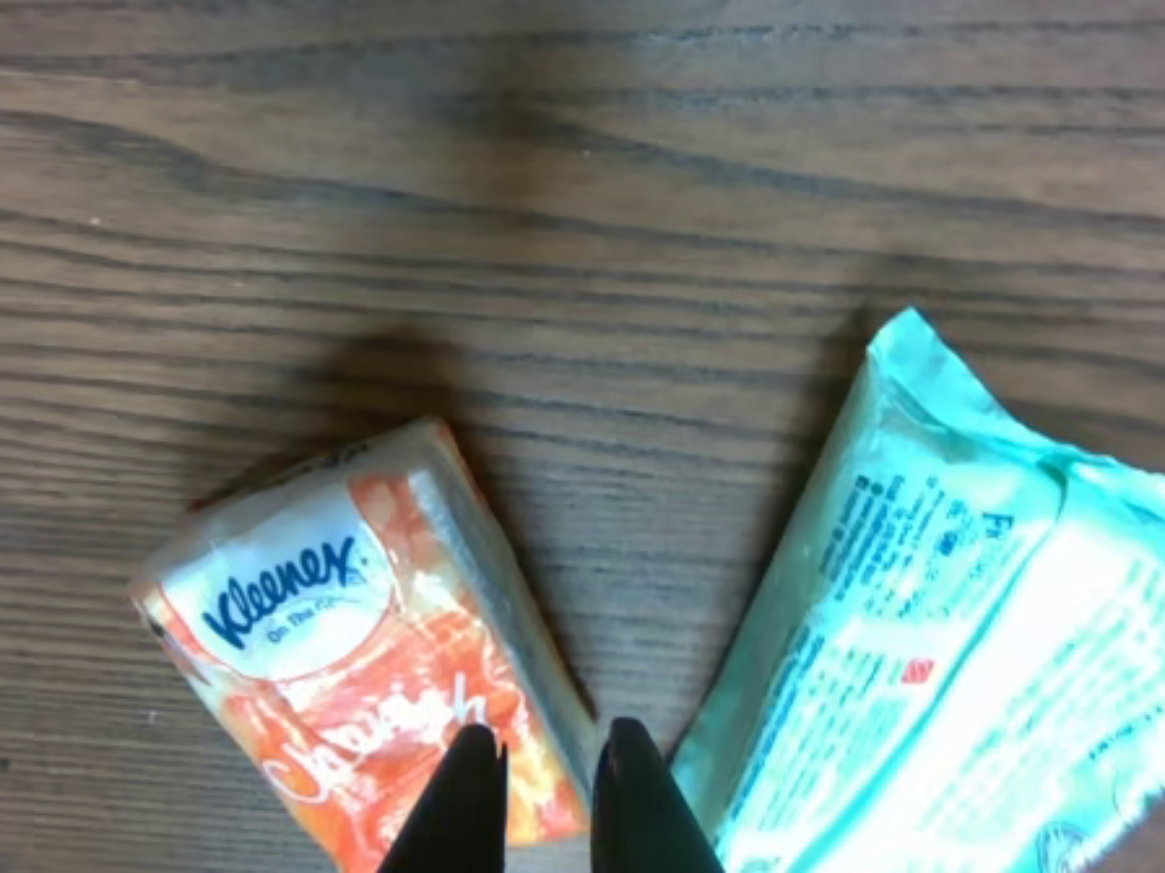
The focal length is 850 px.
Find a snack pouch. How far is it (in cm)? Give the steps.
Location: (1028, 619)
Opposite edges: (767, 571), (1142, 809)
Apparent size = sqrt((1142 - 767)**2 + (809 - 571)**2) = 444 px
Physical size ~ 6.8 cm
Depth = focal length * physical size / apparent size = 850 * 6.8 / 444 = 13.0 cm
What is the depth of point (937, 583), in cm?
12.5
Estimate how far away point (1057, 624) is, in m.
0.125
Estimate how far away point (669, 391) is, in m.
0.141
